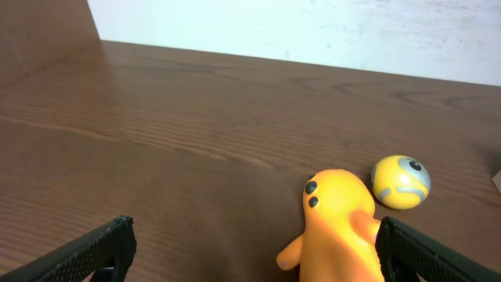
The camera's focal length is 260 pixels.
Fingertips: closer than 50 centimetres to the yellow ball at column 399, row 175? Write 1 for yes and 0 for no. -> 1
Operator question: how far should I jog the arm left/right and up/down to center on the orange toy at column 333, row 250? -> 6.1 centimetres to the right; 8.3 centimetres down
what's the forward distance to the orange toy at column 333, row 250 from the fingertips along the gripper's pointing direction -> 6.3 centimetres
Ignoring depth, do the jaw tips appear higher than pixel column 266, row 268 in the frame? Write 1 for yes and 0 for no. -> 1
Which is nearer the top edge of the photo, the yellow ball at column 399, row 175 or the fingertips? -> the yellow ball at column 399, row 175
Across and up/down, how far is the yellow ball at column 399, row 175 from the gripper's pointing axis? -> 14.9 centimetres to the right; 7.0 centimetres down
